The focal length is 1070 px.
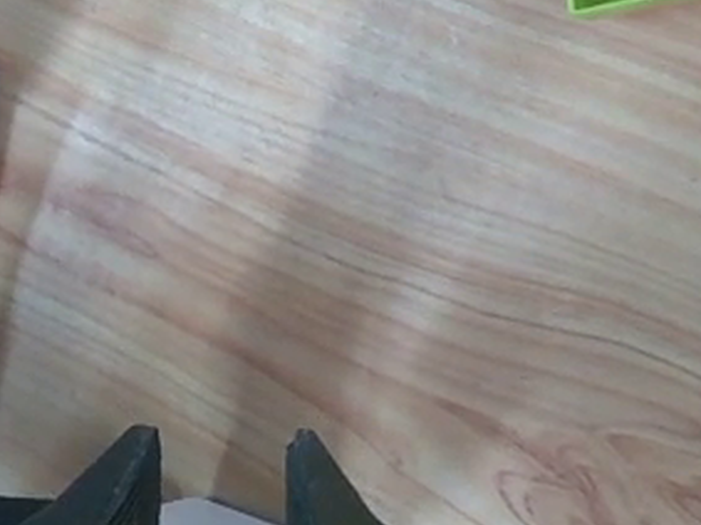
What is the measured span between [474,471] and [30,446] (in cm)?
10.1

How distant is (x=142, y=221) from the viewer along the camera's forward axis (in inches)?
8.38

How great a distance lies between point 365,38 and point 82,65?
0.196 feet

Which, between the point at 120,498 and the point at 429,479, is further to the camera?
the point at 429,479

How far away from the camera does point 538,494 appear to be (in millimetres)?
194

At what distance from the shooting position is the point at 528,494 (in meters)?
0.195

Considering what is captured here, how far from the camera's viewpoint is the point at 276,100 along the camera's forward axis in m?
0.198

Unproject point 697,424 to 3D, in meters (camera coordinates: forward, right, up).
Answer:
(0.182, 0.058, -0.027)

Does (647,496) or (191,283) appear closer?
(647,496)

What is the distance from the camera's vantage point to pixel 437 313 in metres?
0.195

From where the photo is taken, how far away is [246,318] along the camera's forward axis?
0.684ft

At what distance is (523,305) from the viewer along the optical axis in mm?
189

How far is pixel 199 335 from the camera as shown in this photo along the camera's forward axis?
0.213 m

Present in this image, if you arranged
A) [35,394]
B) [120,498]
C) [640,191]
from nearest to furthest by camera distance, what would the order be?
1. [120,498]
2. [640,191]
3. [35,394]

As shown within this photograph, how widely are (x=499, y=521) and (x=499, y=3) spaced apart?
0.303ft

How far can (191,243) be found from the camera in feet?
0.689

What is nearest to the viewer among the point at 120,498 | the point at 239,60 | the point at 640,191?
the point at 120,498

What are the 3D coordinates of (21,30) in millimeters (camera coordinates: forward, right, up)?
(215, -68, 47)

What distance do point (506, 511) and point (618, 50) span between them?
0.083 metres

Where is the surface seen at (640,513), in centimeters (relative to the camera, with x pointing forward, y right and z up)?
(18.8, 5.0, -4.4)

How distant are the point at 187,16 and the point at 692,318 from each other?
0.106 metres

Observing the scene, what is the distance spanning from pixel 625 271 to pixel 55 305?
4.60 inches
